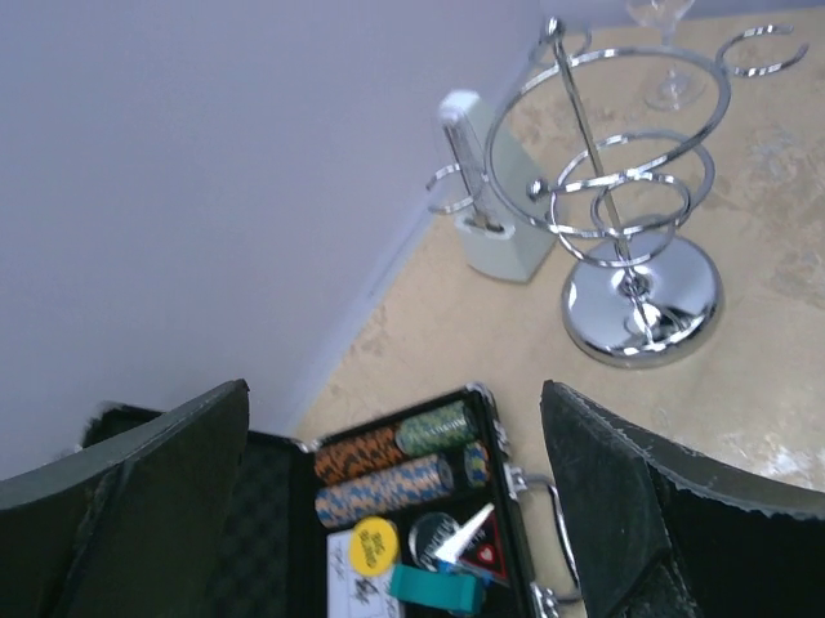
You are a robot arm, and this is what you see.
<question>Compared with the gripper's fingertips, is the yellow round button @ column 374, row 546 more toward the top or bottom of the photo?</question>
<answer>Bottom</answer>
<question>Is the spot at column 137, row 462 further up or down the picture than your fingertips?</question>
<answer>Down</answer>
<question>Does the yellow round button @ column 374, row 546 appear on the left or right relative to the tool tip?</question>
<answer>Left</answer>
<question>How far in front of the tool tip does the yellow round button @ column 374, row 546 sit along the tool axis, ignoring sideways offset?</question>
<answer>2.5 inches</answer>
